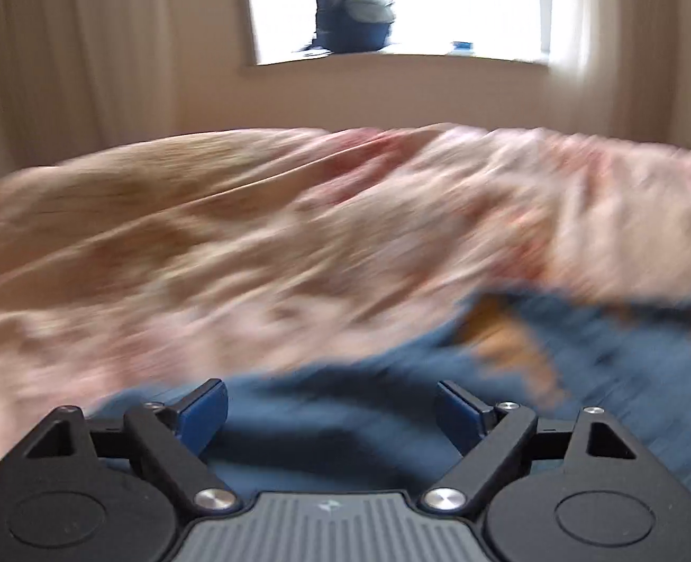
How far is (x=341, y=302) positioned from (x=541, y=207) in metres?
0.209

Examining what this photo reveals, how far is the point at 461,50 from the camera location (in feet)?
4.810

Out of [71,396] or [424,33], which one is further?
[424,33]

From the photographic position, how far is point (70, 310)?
274mm

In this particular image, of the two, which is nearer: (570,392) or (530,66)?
(570,392)

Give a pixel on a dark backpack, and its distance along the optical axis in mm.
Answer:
[358, 8], 1357 mm

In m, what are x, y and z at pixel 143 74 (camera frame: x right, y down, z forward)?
(-0.813, -0.850, 1.294)

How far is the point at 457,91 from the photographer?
1.464 m

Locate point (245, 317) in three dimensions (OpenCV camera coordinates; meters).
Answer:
(-0.067, 0.025, 0.261)

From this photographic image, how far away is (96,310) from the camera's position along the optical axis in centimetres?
27.4

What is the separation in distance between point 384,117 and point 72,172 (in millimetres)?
1404

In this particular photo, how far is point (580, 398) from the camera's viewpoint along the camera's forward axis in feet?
0.588

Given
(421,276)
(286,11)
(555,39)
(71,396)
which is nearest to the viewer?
(71,396)

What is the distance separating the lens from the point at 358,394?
19.0 cm

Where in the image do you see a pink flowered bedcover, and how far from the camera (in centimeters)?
(220, 252), 30.8 centimeters

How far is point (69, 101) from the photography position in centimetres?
134.2

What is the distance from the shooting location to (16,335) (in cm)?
24.9

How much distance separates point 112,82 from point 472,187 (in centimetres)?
169.7

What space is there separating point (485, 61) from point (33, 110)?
6.817 ft
